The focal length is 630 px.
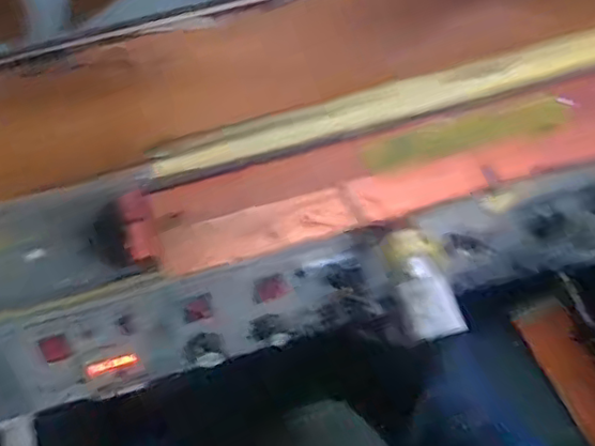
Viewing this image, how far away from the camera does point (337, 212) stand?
0.386 meters

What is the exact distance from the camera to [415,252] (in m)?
0.479

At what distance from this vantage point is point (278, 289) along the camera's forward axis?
0.540m

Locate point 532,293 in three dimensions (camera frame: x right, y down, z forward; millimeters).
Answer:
(325, 97, 1031)

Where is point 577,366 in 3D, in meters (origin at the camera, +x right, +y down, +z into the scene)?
(0.377, 0.195, 1.024)

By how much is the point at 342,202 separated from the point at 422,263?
115 millimetres

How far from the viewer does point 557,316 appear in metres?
1.023

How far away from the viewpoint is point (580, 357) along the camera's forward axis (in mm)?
1021

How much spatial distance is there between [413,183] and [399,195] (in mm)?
12

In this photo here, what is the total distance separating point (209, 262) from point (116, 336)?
18.5cm

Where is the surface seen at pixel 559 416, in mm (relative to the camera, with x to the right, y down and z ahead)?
(354, 269, 1033)

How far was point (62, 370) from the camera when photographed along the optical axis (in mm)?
504

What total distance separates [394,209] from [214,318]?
0.200 m

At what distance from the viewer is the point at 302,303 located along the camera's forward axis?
555mm

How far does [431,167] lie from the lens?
16.20 inches

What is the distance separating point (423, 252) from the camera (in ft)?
1.586

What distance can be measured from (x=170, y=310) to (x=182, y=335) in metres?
0.028
